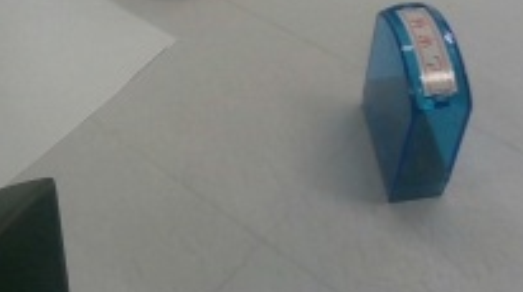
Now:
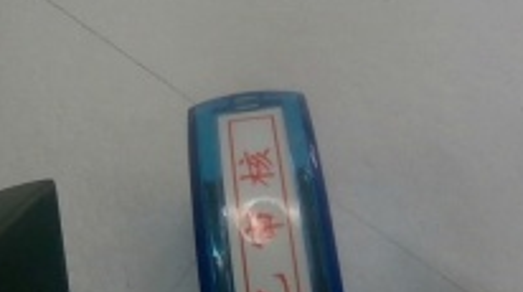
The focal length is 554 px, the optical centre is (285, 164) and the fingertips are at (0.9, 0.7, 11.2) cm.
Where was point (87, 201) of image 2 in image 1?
[284, 108]
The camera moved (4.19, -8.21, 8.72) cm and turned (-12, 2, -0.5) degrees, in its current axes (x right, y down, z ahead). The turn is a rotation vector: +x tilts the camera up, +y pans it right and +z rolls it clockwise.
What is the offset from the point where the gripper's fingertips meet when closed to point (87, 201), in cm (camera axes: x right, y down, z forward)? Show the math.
In image 1: (284, 108)
Lens distortion: small
Corrected for the turn = (284, 108) rotated by (12, -2, 0.5) degrees = (265, -14)
Parallax in y = -14 - 201 = -215 px
Pixels from centre = -14 - 164 = -178 px
Depth = (focal length * move down - pixels from centre * move ahead) / parallax = (554 * (-8.21) - (-178) * 8.72) / (-215) = (-4548.34 - (-1552.16)) / (-215) = -2996.18 / (-215) = 13.9 cm
Right of the camera = (x - centre x) * depth / focal length = (87 - 285) * 13.9 / 554 = -5.0 cm
Down from the camera = (y - centre y) * depth / focal length = (201 - 164) * 13.9 / 554 = 0.9 cm
From the fingertips = (right, down, depth) - fingertips = (-5.0, 0.9, 13.9) - (0.9, 0.7, 11.2) = (-5.9, 0.2, 2.7) cm
Would closing now pinch that exact spot? no
